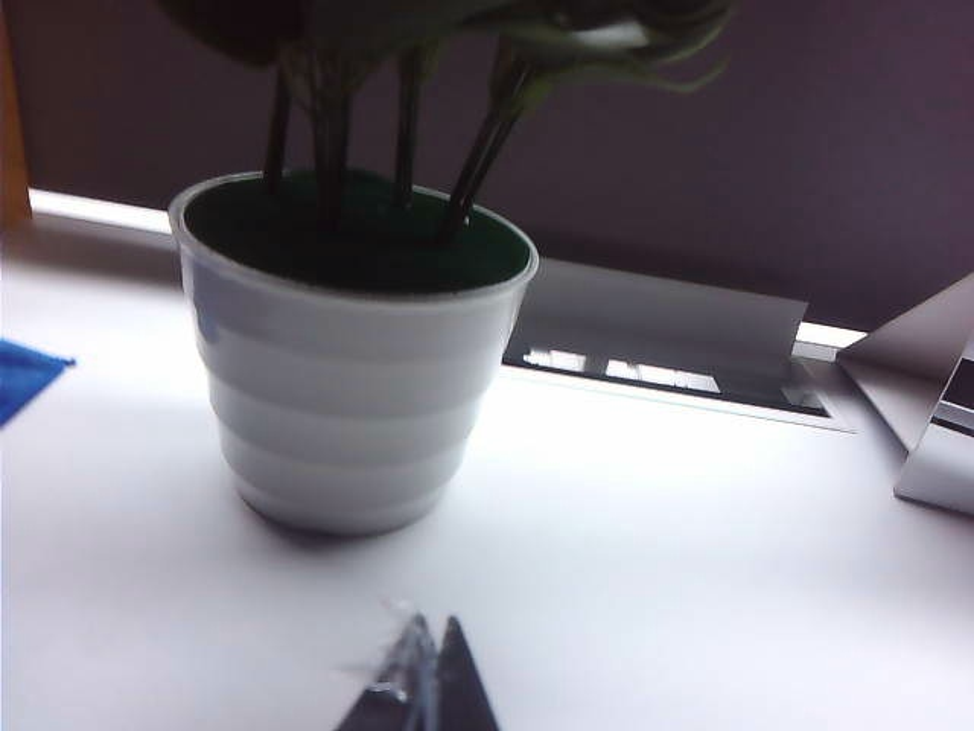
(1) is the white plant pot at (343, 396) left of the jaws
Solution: yes
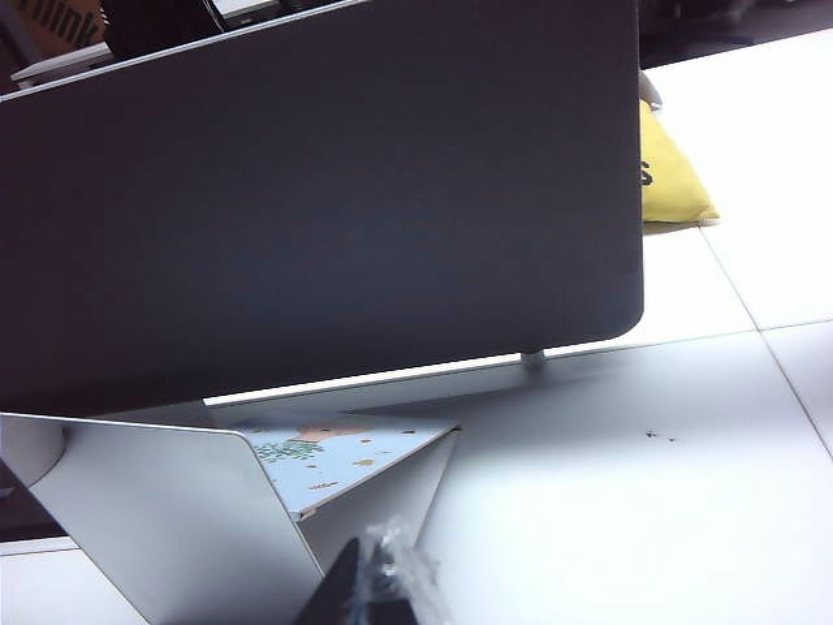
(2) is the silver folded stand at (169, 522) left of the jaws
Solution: yes
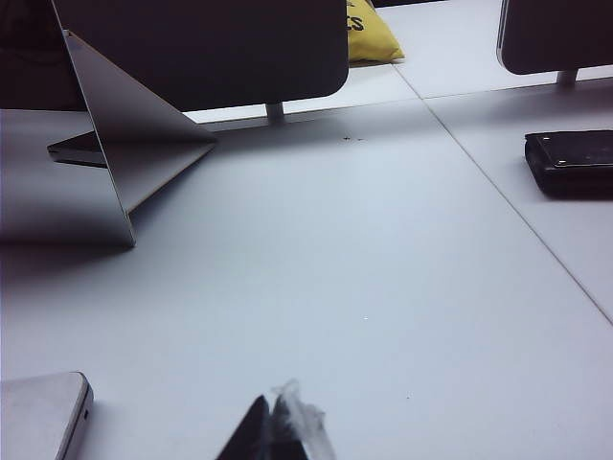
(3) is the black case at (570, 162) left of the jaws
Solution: no
